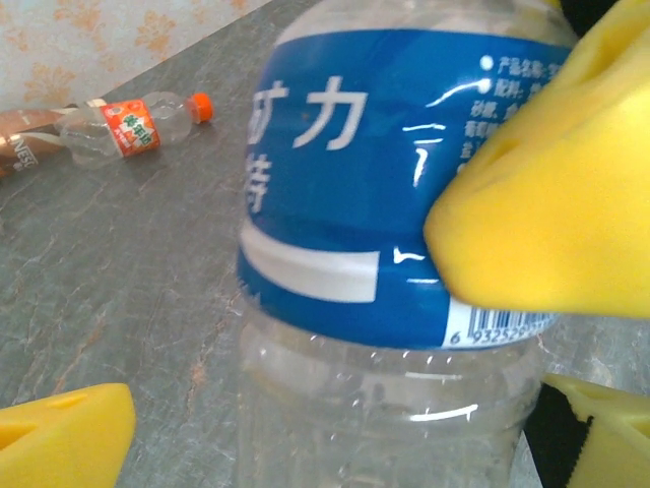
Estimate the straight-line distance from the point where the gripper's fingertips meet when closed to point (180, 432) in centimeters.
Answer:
27.3

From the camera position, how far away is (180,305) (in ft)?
1.201

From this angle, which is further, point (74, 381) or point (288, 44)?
point (74, 381)

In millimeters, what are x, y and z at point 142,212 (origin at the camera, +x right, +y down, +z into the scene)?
(-183, -33, 412)

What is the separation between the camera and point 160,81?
1.679 feet

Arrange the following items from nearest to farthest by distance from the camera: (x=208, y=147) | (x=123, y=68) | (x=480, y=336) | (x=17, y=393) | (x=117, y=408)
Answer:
1. (x=480, y=336)
2. (x=117, y=408)
3. (x=17, y=393)
4. (x=208, y=147)
5. (x=123, y=68)

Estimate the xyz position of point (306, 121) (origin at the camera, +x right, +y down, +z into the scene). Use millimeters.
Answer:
(-2, -18, 58)

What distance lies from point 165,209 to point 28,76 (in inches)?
8.16

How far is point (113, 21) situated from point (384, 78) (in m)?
0.528

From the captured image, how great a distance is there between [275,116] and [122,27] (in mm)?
522

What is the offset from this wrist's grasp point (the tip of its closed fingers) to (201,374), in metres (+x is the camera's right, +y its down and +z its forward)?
(-0.102, 0.075, 0.244)

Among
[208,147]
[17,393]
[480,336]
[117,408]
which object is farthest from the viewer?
[208,147]

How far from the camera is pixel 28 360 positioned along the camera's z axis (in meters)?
0.333

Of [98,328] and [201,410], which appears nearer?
[201,410]

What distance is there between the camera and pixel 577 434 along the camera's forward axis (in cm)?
7.2

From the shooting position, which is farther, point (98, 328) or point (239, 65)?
point (239, 65)

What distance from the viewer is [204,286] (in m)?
0.377

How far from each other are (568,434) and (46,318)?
1.320ft

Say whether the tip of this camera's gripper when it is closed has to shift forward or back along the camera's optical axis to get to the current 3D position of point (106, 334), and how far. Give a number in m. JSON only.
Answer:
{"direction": "forward", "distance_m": 0.254}

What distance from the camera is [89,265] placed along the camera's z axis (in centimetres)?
37.9

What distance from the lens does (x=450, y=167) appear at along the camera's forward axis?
0.054 metres

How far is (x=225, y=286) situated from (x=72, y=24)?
33.1cm

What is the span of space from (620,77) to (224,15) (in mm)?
634

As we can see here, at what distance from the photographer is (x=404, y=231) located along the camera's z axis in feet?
0.180

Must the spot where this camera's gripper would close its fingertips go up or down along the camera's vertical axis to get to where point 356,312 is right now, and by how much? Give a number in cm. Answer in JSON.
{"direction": "up", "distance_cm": 2.5}

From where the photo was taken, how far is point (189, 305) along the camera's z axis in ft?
1.203

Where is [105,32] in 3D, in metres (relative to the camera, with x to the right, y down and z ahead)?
(-0.248, -0.245, 0.456)
